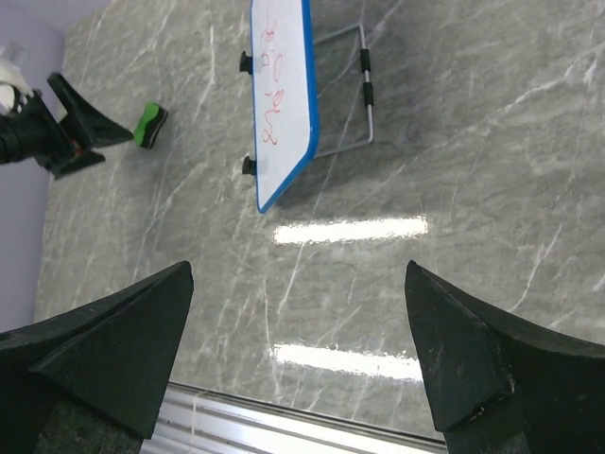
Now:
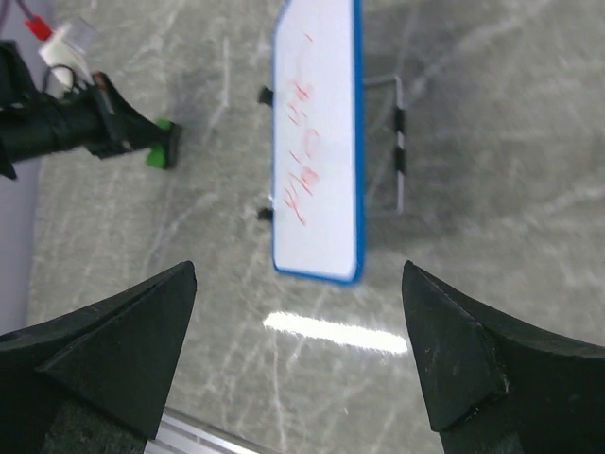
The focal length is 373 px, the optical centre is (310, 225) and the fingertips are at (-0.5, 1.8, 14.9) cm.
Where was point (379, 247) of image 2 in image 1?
[355, 177]
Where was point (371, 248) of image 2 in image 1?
[347, 180]
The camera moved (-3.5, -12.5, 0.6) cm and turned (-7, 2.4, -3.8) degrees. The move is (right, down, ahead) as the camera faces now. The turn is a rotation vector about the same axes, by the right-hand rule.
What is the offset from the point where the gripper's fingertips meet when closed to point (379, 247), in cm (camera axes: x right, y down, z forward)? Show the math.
Match in image 1: (355, 177)
Lens distortion: small
With the camera's turn undone = (355, 177) rotated by (7, -2.4, 3.8) degrees = (345, 133)
Parallax in y = 133 - 247 = -114 px
Pixels from centre = 133 - 225 = -92 px
Depth = (focal length * move down - pixels from centre * move ahead) / parallax = (373 * (-12.5) - (-92) * 0.6) / (-114) = (-4662.5 - (-55.2)) / (-114) = -4607.3 / (-114) = 40.4 cm
Right of the camera = (x - centre x) * depth / focal length = (379 - 310) * 40.4 / 373 = 7.5 cm
Down from the camera = (y - centre y) * depth / focal length = (247 - 225) * 40.4 / 373 = 2.4 cm
From the fingertips = (right, down, depth) - fingertips = (7.5, 2.4, 40.4) - (-0.5, 1.8, 14.9) = (8.0, 0.6, 25.5) cm
Would the fingertips close on that exact spot? no
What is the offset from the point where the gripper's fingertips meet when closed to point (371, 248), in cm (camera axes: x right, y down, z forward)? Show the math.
Match in image 1: (347, 180)
Lens distortion: small
With the camera's turn undone = (347, 180) rotated by (7, -2.4, 3.8) degrees = (336, 135)
Parallax in y = 135 - 248 = -113 px
Pixels from centre = 135 - 225 = -90 px
Depth = (focal length * move down - pixels from centre * move ahead) / parallax = (373 * (-12.5) - (-90) * 0.6) / (-113) = (-4662.5 - (-54)) / (-113) = -4608.5 / (-113) = 40.8 cm
Right of the camera = (x - centre x) * depth / focal length = (371 - 310) * 40.8 / 373 = 6.7 cm
Down from the camera = (y - centre y) * depth / focal length = (248 - 225) * 40.8 / 373 = 2.5 cm
From the fingertips = (right, down, depth) - fingertips = (6.7, 2.5, 40.8) - (-0.5, 1.8, 14.9) = (7.2, 0.7, 25.9) cm
Would the fingertips close on that exact spot? no
